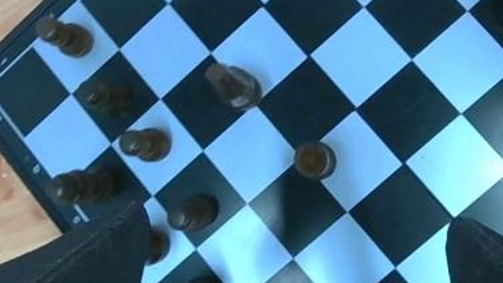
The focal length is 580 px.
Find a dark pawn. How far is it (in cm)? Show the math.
Position in the image: (66, 35)
Edges: (36, 30), (93, 45)
Size in pixels = √((93 − 36)² + (45 − 30)²) = 59 px
Actual size ≈ 2.8 cm
Distance = focal length × actual size / size in pixels = 580 × 2.8 / 59 = 27.5 cm
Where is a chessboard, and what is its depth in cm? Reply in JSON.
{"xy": [384, 39], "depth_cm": 25.2}
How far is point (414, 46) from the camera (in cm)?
25.1
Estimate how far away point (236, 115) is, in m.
0.260
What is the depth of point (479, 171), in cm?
24.5
